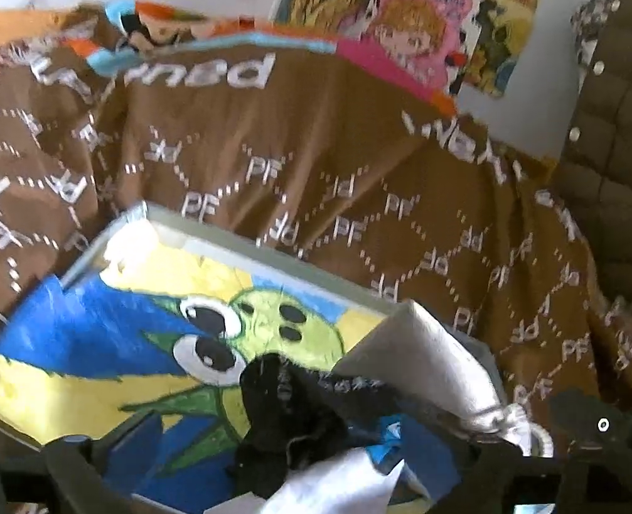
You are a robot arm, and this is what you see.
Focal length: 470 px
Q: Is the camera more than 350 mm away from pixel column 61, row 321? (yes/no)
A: no
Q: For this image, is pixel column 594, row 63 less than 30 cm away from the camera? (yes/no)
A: no
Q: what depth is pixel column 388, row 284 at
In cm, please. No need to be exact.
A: 46 cm
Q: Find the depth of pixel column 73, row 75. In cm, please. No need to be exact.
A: 56 cm
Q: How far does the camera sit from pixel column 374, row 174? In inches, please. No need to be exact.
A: 20 in
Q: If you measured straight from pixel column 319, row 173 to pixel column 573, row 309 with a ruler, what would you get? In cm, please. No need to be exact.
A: 34 cm
